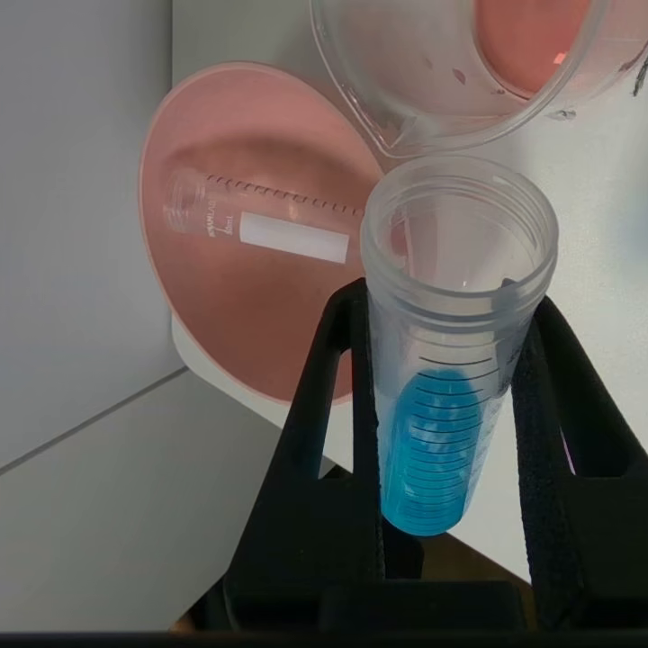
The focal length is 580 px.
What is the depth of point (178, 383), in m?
0.466
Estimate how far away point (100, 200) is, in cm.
33.1
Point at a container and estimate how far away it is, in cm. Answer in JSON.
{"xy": [470, 72], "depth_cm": 22.6}
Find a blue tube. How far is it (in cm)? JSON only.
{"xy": [451, 360], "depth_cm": 10.5}
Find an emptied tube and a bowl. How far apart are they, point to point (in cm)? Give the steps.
Emptied tube: at (252, 221), depth ≈ 26.4 cm
Bowl: at (244, 298), depth ≈ 31.0 cm
Difference in the image plane ≈ 3.6 cm
Depth difference = 31.0 - 26.4 = 4.6 cm
Distance = sqrt(difference in the image plane^2 + depth difference^2) = sqrt(3.6^2 + 4.6^2) = 5.8 cm
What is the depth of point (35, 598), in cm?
42.0
